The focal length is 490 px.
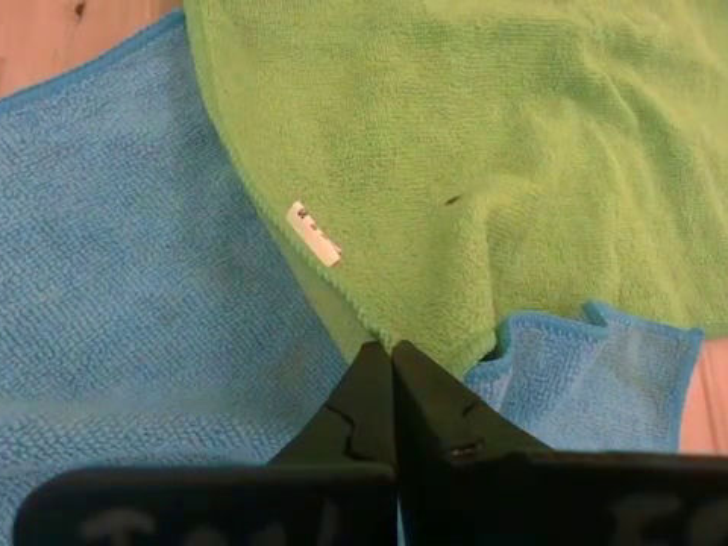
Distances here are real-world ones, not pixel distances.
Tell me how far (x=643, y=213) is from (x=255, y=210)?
0.19m

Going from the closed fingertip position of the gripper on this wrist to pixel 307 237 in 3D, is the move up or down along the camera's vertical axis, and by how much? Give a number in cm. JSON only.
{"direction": "up", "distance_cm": 3.1}

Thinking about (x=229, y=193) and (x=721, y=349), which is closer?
(x=229, y=193)

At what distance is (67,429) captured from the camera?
12.8cm

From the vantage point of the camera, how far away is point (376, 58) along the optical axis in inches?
8.01

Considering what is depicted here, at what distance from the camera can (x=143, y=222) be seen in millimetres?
154

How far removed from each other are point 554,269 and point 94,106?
18.4 cm

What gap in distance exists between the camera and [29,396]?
13.0 cm

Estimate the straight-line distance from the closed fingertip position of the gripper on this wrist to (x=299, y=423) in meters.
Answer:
0.06

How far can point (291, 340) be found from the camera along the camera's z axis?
0.16 metres

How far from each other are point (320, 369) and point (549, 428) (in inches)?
3.53

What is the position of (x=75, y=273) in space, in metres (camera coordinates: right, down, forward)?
(-0.088, 0.000, 0.143)

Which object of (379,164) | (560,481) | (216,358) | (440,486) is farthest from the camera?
(379,164)

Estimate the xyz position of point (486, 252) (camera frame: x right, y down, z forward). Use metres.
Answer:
(0.046, -0.008, 0.190)

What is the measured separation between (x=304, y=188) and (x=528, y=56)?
13.2 cm

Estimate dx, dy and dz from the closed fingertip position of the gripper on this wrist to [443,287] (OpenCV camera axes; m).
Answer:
(0.025, -0.014, 0.070)

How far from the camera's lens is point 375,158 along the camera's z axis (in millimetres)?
190

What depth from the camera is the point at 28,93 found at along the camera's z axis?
0.15m

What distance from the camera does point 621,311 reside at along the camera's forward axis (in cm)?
21.7

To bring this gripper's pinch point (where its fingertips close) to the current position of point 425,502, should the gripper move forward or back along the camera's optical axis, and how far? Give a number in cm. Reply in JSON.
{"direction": "back", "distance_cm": 3.6}

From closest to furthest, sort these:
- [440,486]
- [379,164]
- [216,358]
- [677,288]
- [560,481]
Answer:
[560,481] < [440,486] < [216,358] < [379,164] < [677,288]

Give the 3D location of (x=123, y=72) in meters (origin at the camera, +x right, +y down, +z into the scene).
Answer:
(-0.083, -0.069, 0.164)

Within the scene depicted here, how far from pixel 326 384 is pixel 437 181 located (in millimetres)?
92

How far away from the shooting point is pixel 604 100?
0.808 feet

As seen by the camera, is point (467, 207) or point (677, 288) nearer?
point (467, 207)

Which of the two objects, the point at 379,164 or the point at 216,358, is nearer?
the point at 216,358

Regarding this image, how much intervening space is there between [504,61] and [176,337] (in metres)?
0.19
